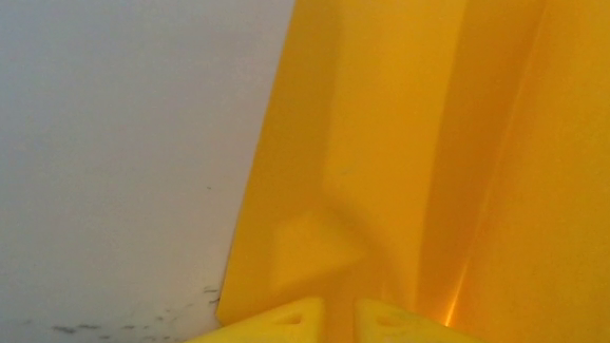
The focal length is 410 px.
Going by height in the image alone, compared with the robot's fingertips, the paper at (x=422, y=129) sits higher.
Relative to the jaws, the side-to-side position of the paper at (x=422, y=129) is 19mm to the right.
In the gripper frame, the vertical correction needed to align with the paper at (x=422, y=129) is 38mm up.
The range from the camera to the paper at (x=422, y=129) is 97mm.
